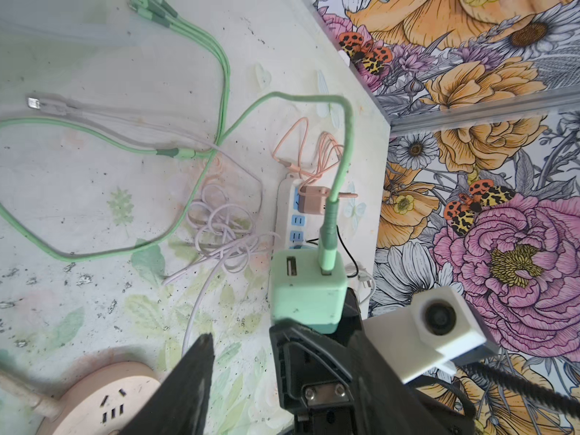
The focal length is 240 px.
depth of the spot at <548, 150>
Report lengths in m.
Approx. 0.590 m.

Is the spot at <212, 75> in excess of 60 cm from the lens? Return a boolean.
False

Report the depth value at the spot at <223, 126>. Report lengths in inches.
Approx. 12.4 in.

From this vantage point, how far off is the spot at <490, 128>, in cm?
Approx. 67.0 cm.

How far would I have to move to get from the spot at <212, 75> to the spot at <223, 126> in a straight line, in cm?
Approx. 5.9 cm.

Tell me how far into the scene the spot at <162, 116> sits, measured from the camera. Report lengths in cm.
Approx. 26.0 cm.

